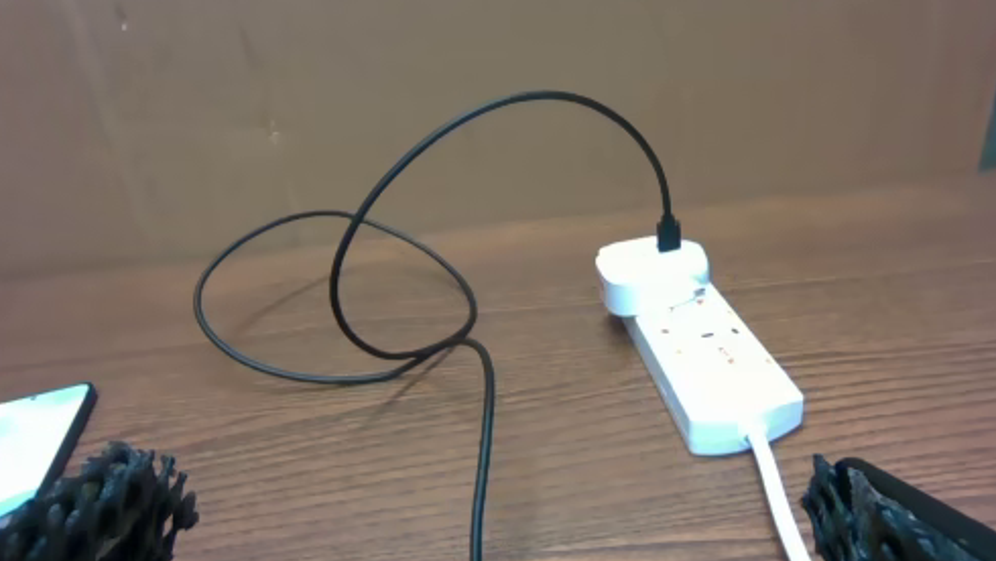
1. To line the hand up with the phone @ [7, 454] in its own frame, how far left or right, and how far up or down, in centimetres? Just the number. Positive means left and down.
(29.6, 20.1)
